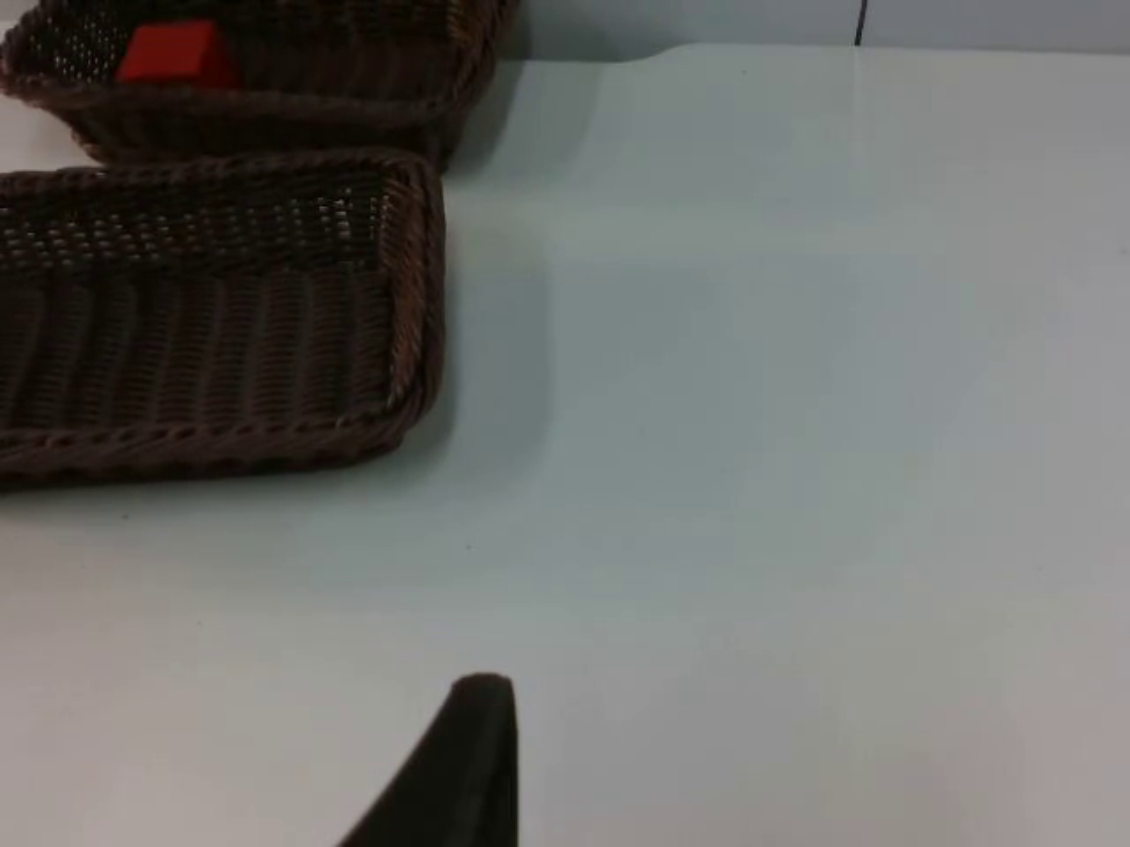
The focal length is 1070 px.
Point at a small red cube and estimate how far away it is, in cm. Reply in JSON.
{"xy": [170, 53], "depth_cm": 62.8}
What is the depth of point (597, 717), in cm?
41.3
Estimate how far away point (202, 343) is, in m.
0.544
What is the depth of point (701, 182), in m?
0.633
